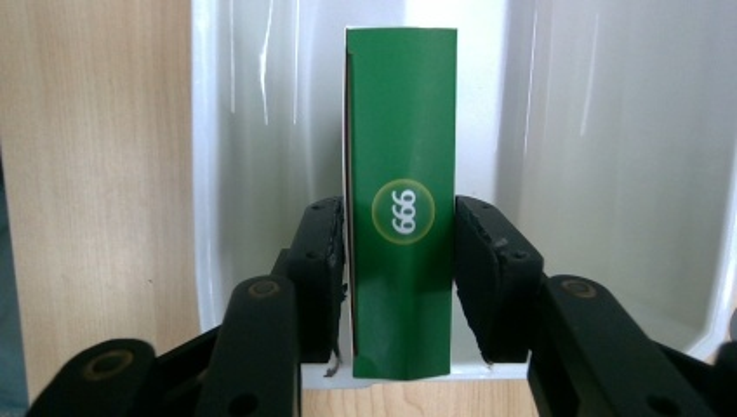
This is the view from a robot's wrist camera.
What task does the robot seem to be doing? It seems to be moving a small carton into or out of a white bin.
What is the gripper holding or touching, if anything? The gripper is holding a green box with the number 999 on it.
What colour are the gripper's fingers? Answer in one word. Black
does point (327, 245) exceed 0.04 m in distance from the camera
(Y/N) Y
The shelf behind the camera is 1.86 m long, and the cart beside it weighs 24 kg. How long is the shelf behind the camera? The shelf behind the camera is 1.86 m long.
